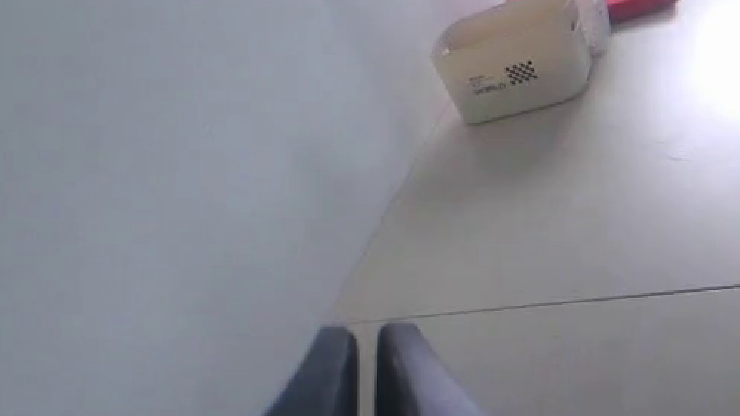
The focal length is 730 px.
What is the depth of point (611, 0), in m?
1.401
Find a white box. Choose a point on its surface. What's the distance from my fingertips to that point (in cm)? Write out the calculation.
Where the fingertips would meet: pixel (376, 405), depth ≈ 12.0 cm
White box: pixel (510, 55), depth ≈ 121.1 cm
Ahead = object depth - fingertip depth = 121.1 - 12.0 = 109.1 cm
Right of the fingertips ≈ 23.7 cm
Down from the fingertips ≈ -29.1 cm
Distance = √(ahead² + right² + down²) = √(109.1² + 23.7² + (-29.1)²) = 115.4 cm
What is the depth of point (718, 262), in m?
0.742
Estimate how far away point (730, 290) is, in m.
0.702
